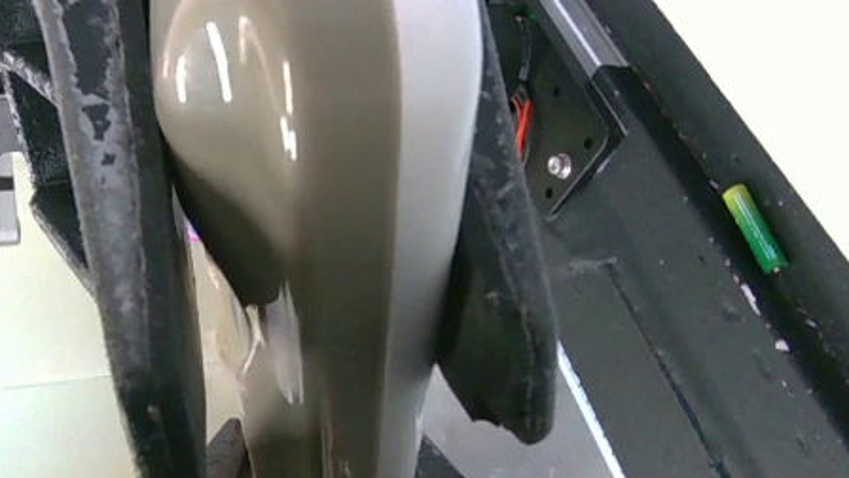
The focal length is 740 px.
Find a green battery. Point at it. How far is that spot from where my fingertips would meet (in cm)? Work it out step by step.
Where the fingertips would meet: pixel (326, 423), depth ≈ 14.9 cm
Green battery: pixel (738, 202), depth ≈ 33.5 cm
Forward = object depth − fingertip depth = 33.5 − 14.9 = 18.6 cm
Right of the fingertips ≈ 18.6 cm
Down from the fingertips ≈ -7.9 cm
Distance = √(forward² + right² + down²) = √(18.6² + 18.6² + (-7.9)²) = 27.5 cm
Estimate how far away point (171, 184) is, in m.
0.06
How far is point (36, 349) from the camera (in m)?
1.66
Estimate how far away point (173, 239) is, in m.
0.06
